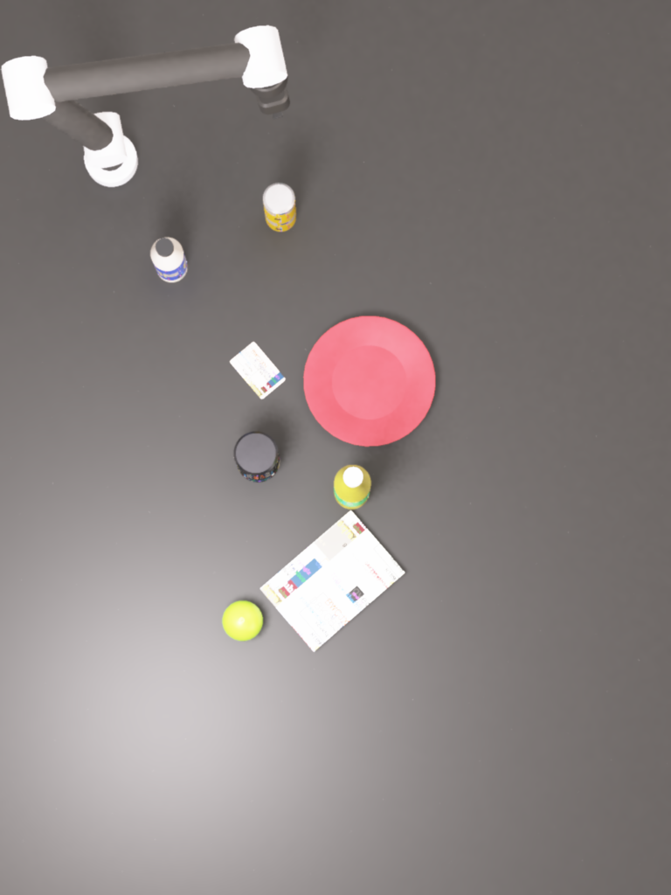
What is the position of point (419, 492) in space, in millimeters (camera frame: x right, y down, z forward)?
(143, 77, 3311)

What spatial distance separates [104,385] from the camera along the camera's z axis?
10.935 feet

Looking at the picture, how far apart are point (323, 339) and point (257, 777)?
74.7cm

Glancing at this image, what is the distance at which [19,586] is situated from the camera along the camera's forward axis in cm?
329.0

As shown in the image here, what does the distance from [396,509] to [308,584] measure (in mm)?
195

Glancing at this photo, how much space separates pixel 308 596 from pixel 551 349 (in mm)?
595

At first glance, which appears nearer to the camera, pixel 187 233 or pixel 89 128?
pixel 89 128

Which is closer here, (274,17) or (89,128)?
(89,128)

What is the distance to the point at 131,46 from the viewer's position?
11.181 feet

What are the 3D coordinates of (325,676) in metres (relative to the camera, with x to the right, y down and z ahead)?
(-0.017, 0.386, 3.272)

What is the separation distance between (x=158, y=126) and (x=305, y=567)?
812 millimetres

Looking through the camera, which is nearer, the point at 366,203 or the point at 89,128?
the point at 89,128

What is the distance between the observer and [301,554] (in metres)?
3.284

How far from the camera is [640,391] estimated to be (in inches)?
131.24

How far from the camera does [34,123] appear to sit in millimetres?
3390

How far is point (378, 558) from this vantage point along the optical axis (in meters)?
3.284

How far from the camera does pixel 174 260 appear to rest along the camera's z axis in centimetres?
323.9
